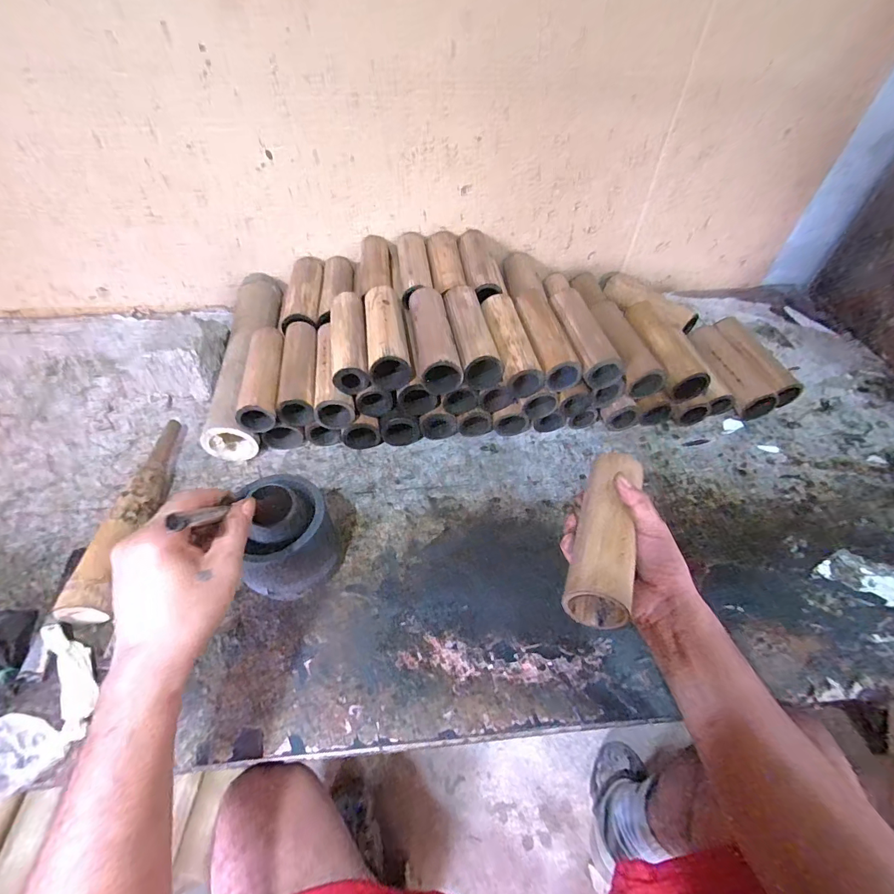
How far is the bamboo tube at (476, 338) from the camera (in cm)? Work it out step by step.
Endpoints: (461, 285), (487, 390)
Physical size ≈ 15.6 cm
Size in pixels = √((487 − 461)² + (390 − 285)²) = 108 px
Focal length ≈ 430 px
Distance from the camera = focal length × physical size / size in pixels = 430 × 15.6 / 108 = 62.1 cm
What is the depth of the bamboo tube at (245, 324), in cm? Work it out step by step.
Endpoints: (274, 277), (225, 462)
Physical size ≈ 31.7 cm
Size in pixels = √((274 − 225)² + (462 − 277)²) = 191 px
Distance from the camera = focal length × physical size / size in pixels = 430 × 31.7 / 191 = 71.4 cm
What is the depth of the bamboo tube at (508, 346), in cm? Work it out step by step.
Endpoints: (488, 297), (530, 395)
Physical size ≈ 15.7 cm
Size in pixels = √((530 − 488)² + (395 − 297)²) = 107 px
Distance from the camera = focal length × physical size / size in pixels = 430 × 15.7 / 107 = 63.1 cm
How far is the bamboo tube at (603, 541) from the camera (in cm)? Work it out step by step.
Endpoints: (613, 452), (595, 629)
Physical size ≈ 17.1 cm
Size in pixels = √((613 − 595)² + (629 − 452)²) = 178 px
Distance from the camera = focal length × physical size / size in pixels = 430 × 17.1 / 178 = 41.3 cm
